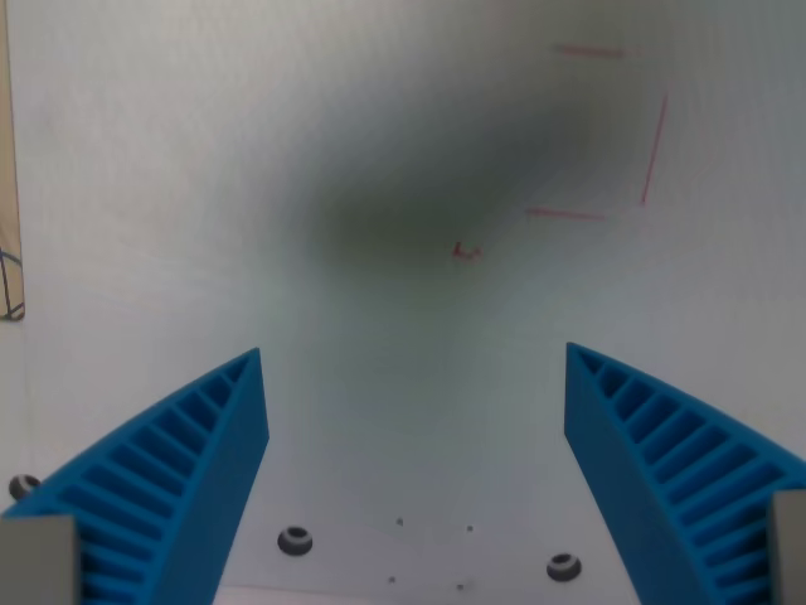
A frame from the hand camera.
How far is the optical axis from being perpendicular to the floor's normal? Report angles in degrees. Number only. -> 70
